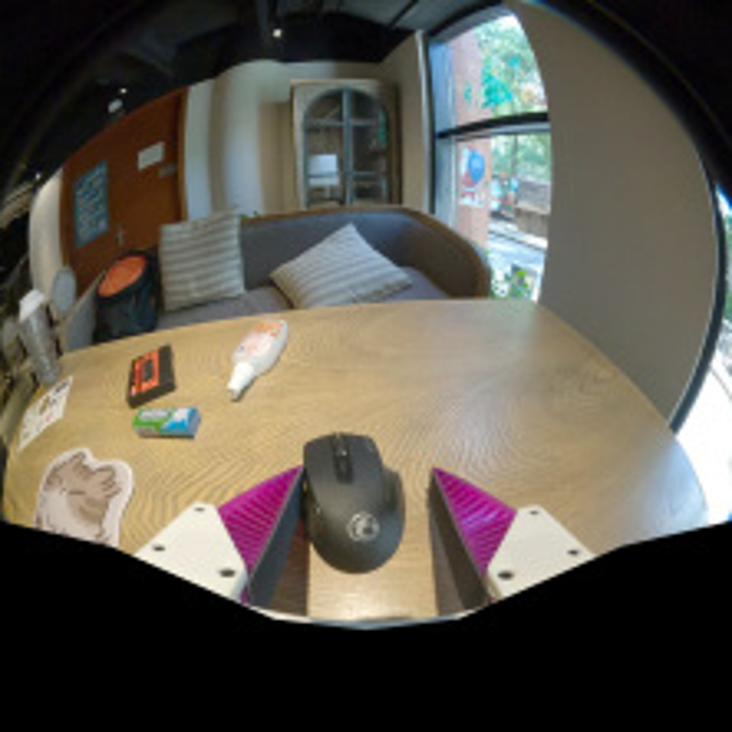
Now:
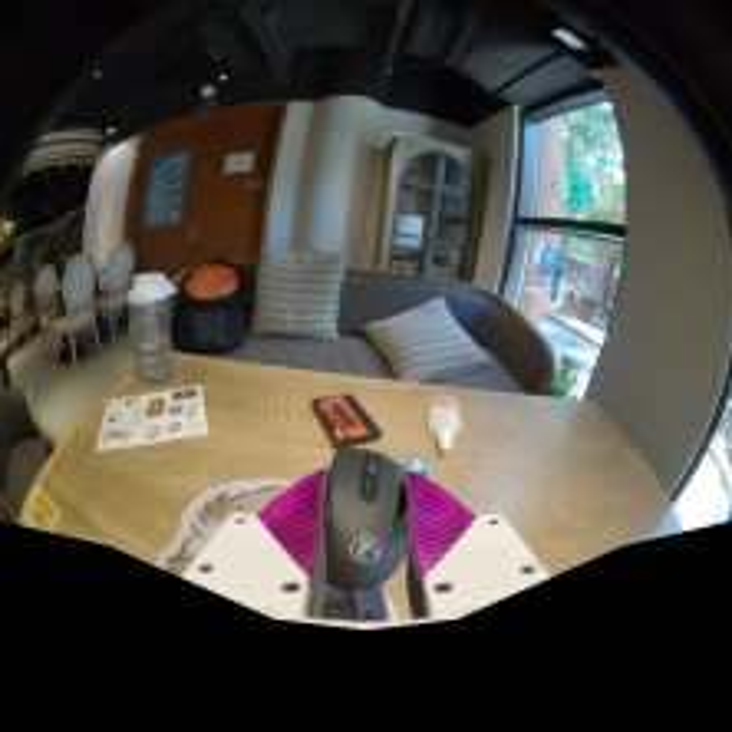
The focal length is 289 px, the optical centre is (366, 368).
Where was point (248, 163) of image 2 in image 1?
[159, 153]
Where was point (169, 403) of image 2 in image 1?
[52, 398]
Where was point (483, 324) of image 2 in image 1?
[402, 243]
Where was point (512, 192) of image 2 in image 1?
[425, 110]
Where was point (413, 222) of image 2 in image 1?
[326, 161]
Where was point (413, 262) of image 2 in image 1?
[334, 199]
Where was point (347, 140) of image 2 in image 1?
[249, 103]
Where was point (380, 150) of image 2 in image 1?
[284, 102]
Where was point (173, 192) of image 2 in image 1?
[97, 205]
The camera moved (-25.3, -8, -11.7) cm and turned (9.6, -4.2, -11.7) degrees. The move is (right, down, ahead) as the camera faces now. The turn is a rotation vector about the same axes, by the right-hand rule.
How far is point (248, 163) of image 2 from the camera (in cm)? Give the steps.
Match in image 1: (159, 153)
Lens distortion: too large to triangulate
Depth ≈ 201.0 cm
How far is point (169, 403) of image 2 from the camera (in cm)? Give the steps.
Match in image 1: (52, 398)
Lens distortion: too large to triangulate
Depth ≈ 43.0 cm
